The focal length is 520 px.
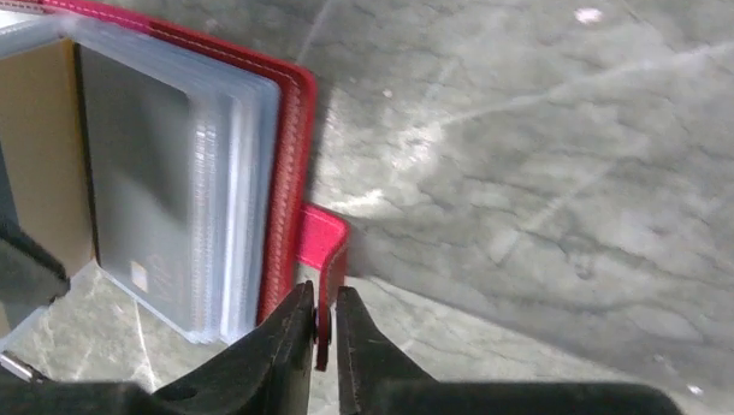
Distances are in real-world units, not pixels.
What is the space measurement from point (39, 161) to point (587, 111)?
15.7cm

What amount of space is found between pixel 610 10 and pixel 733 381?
0.094 meters

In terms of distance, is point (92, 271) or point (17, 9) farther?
point (92, 271)

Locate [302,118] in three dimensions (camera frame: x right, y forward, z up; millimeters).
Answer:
(-18, 145, 25)

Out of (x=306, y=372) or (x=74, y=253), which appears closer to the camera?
(x=306, y=372)

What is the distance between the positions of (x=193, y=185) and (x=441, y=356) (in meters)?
0.092

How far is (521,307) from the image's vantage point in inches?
5.67

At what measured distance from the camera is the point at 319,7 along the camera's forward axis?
134 millimetres

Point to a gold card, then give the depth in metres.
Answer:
(35,148), 0.156 metres

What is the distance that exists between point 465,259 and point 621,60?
0.062 m

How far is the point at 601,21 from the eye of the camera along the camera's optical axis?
0.111 metres

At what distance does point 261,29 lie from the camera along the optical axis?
0.143 metres

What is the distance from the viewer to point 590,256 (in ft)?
0.429

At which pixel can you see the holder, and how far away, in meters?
(291,148), 0.149 meters

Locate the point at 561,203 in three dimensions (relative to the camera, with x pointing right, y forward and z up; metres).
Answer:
(0.047, 0.129, 0.001)

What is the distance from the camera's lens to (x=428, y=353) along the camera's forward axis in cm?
16.4

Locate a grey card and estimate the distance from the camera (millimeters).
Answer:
(140,178), 161 millimeters

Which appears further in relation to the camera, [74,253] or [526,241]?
[74,253]

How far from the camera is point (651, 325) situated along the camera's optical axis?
0.431 ft

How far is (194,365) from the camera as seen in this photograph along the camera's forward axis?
222mm
